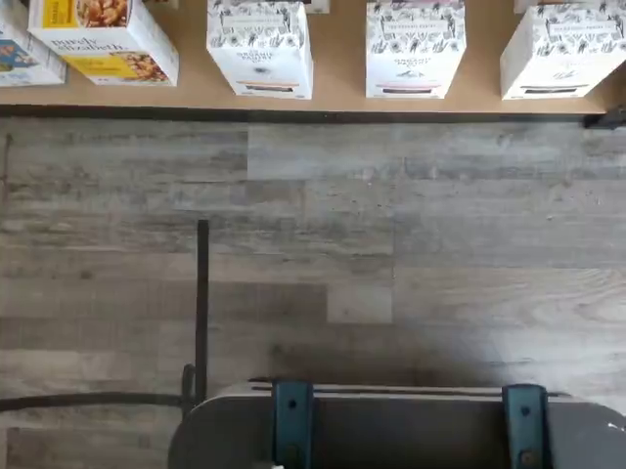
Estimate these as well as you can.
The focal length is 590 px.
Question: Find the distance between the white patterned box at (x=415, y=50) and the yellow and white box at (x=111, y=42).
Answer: 0.393 m

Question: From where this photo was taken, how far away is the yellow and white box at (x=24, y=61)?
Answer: 0.858 m

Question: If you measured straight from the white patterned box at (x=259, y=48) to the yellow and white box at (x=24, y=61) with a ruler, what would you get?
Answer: 0.370 m

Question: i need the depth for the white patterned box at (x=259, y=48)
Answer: 0.743 m

